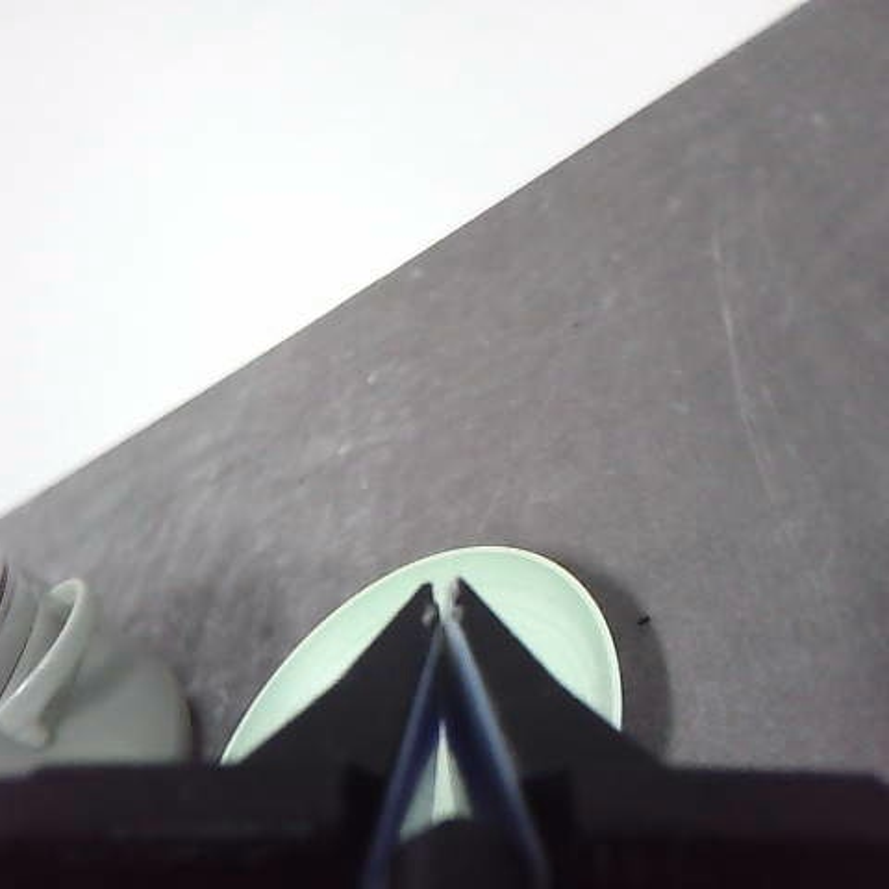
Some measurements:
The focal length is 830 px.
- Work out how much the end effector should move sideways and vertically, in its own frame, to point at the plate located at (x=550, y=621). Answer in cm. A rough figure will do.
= right by 4; down by 12
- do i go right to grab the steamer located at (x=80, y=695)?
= No
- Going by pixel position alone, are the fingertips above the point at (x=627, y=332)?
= No
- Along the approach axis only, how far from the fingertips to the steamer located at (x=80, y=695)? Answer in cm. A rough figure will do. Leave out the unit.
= 17
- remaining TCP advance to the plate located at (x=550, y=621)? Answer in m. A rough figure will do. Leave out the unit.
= 0.18
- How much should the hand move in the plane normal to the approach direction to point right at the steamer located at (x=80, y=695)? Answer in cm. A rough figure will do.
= left by 15; down by 15
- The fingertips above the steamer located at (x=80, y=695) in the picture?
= Yes
